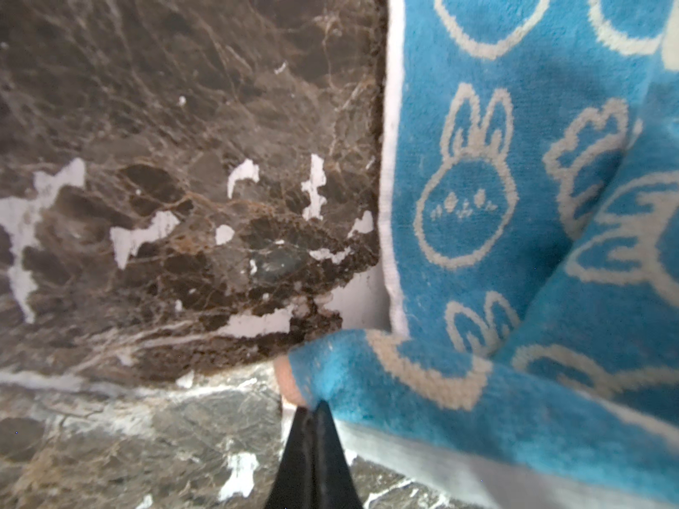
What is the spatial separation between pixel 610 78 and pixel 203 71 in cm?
15.3

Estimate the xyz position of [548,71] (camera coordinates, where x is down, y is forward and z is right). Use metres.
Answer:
(-0.065, 0.117, 0.078)

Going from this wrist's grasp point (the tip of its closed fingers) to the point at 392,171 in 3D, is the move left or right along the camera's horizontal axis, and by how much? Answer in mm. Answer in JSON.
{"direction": "right", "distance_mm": 29}

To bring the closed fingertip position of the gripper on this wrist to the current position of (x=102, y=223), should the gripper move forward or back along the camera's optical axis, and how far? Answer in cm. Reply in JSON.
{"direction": "back", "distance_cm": 2.0}

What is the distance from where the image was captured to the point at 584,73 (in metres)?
0.121

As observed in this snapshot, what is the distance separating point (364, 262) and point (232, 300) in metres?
0.052

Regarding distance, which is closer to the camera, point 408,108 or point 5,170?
point 5,170

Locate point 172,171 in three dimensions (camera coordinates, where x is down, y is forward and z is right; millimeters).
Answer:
(-22, 78, -49)

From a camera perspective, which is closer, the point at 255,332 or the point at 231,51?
the point at 231,51

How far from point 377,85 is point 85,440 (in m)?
0.149

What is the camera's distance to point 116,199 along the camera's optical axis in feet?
0.243

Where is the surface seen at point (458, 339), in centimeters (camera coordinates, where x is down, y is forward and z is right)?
(3.4, 12.9, 5.0)

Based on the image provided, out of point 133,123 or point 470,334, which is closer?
point 133,123

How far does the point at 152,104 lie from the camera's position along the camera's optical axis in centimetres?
7.2

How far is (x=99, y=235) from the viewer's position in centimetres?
7.4

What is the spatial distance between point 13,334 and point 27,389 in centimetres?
1.8

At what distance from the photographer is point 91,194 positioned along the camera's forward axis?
0.233 ft

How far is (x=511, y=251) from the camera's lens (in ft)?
0.436

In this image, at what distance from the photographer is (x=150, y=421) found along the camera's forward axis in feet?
0.311

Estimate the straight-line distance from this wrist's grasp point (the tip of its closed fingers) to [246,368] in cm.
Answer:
2.9

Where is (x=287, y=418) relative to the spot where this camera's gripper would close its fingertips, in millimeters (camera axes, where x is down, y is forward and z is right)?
(15, 27, -12)

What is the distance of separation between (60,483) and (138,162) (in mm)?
105

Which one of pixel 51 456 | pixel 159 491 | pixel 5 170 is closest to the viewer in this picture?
pixel 5 170

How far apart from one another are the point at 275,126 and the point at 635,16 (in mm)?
144

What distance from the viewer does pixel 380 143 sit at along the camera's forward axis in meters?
0.104

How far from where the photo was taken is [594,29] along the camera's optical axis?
0.384 ft

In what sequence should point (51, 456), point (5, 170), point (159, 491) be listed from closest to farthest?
point (5, 170) < point (51, 456) < point (159, 491)
